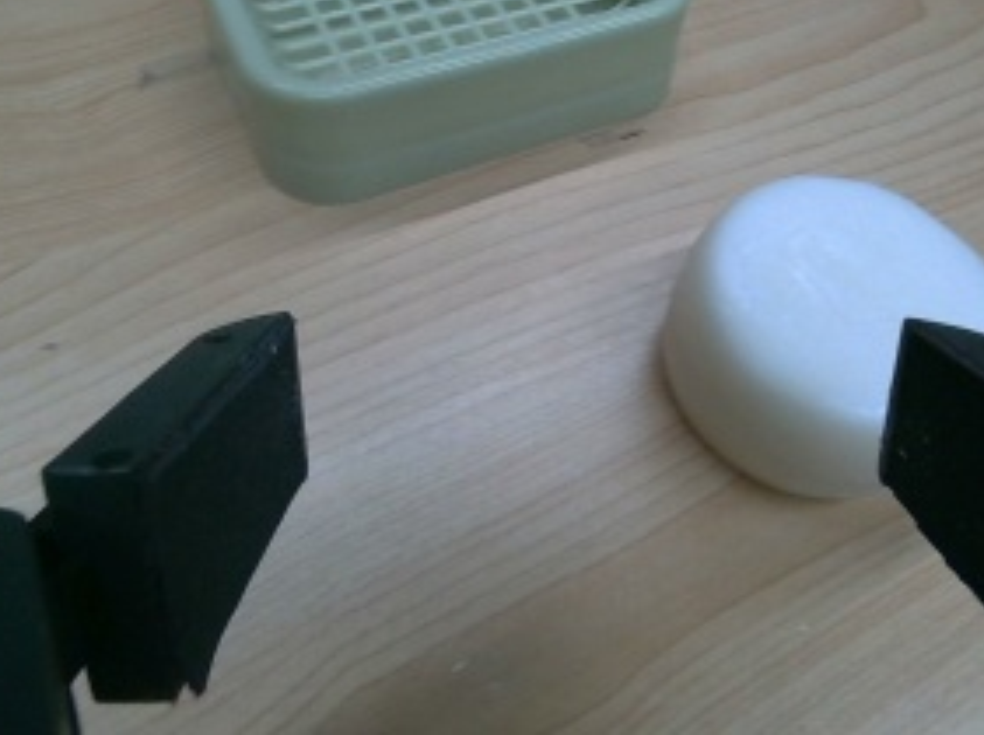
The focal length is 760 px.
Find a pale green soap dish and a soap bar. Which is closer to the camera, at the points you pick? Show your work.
Pale green soap dish: at (446, 26), depth: about 21.5 cm
Soap bar: at (824, 260), depth: about 14.9 cm
Compare the depths: 14.9 < 21.5
Answer: soap bar
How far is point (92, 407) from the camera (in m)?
0.159
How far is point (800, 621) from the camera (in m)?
0.148
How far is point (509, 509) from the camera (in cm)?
15.5
